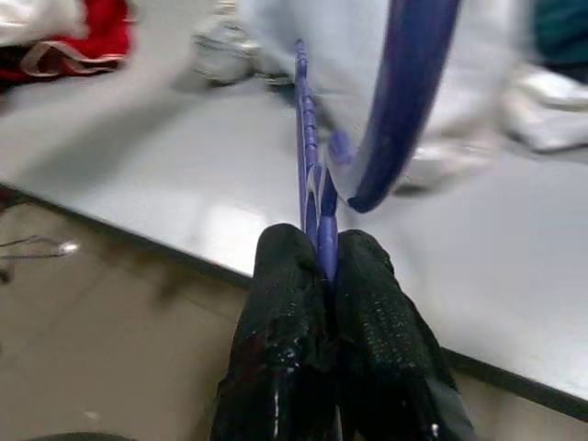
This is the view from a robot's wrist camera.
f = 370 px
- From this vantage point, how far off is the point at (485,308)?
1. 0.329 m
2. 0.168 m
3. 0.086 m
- 2.
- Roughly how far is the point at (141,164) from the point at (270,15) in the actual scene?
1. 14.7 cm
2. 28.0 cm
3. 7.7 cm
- 1.
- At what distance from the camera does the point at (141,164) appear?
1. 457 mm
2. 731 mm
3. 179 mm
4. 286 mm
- 4.
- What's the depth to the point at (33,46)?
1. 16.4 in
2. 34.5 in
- 1.
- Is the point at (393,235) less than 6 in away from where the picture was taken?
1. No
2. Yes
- 1.
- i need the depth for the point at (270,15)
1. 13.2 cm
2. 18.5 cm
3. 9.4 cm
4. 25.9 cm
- 4.
